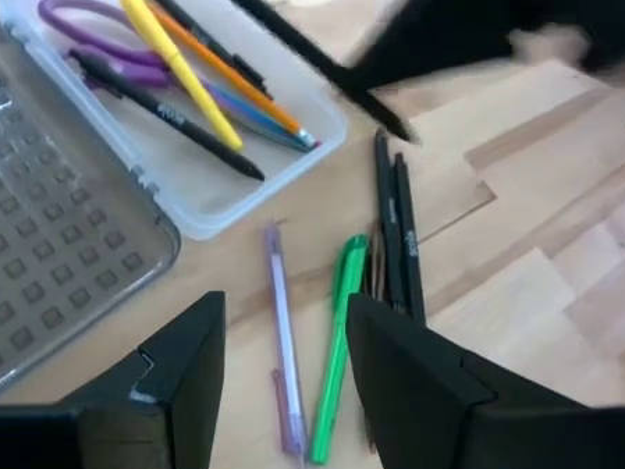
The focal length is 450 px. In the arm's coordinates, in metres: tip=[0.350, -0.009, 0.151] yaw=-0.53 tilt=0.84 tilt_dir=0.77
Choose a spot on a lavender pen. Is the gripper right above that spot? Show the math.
Lavender pen: at (284, 324)
Spot straight below the gripper: (185, 387)
Error right in the picture: about 0.055 m
Error up in the picture: about 0.035 m
Picture right, in the arm's axes = (cos(yaw), sin(yaw)) = (cos(-0.53), sin(-0.53)) = (0.863, -0.506)
Picture up, in the arm's axes = (-sin(yaw), cos(yaw)) = (0.506, 0.863)
Move = error right * picture right + error up * picture up = 0.055 * (0.863, -0.506) + 0.035 * (0.506, 0.863) = (0.065, 0.002) m
New position = tip + move = (0.350, -0.009) + (0.065, 0.002) = (0.415, -0.007) m
Length of the move = sqrt(0.065^2 + 0.002^2) = 0.065 m
Lined up (within 0.02 m)? 0.065 >= 0.02, so no
